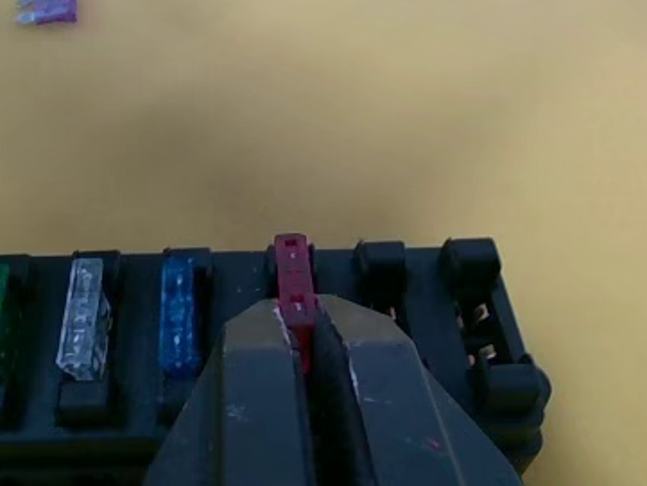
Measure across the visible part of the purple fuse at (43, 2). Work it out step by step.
Physical span: about 1.9 cm
Edges: (19, 4), (76, 0)
Apparent span = sqrt((76 - 19)^2 + (4 - 0)^2) = 57 px
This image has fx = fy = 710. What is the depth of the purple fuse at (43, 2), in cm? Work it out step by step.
Distance from the camera = focal length * physical span / apparent span = 710 * 1.9 / 57 = 23.7 cm
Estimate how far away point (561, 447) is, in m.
0.139
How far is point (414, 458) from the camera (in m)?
0.064
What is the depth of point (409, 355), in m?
0.076
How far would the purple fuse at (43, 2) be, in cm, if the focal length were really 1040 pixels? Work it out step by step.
Distance from the camera = focal length * physical span / apparent span = 1040 * 1.9 / 57 = 34.7 cm
